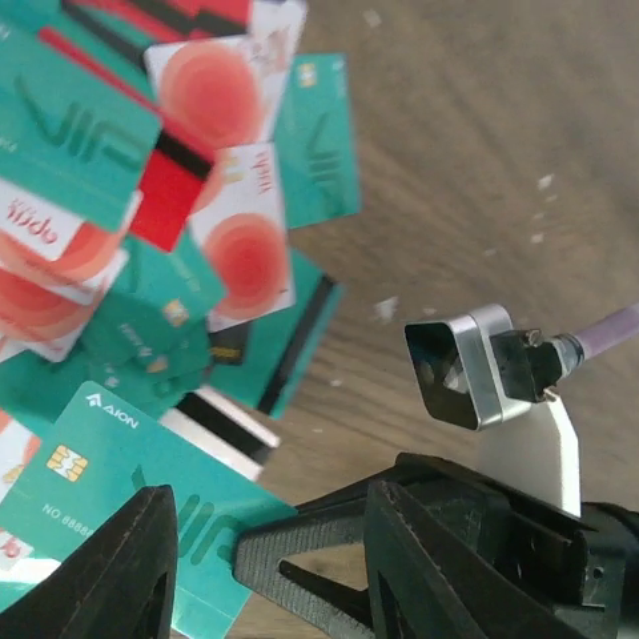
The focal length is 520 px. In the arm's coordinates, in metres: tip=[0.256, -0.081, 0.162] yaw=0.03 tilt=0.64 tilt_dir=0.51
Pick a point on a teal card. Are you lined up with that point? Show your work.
Teal card: pixel (105, 465)
Where the gripper would land, going straight down: (120, 398)
Error right in the picture ≈ -0.008 m
Error up in the picture ≈ -0.020 m
Picture right, in the arm's axes = (cos(yaw), sin(yaw)) = (cos(0.03), sin(0.03)) = (1.000, 0.030)
Picture up, in the arm's axes = (-sin(yaw), cos(yaw)) = (-0.030, 1.000)
Move = error right × picture right + error up × picture up = -0.008 × (1.000, 0.030) + (-0.020) × (-0.030, 1.000) = (-0.007, -0.020) m
Target = tip + move = (0.256, -0.081) + (-0.007, -0.020) = (0.249, -0.101) m
Length of the move = √((-0.007)² + (-0.020)²) = 0.021 m
Lined up (within 0.02 m)? 0.021 ≥ 0.02, so no
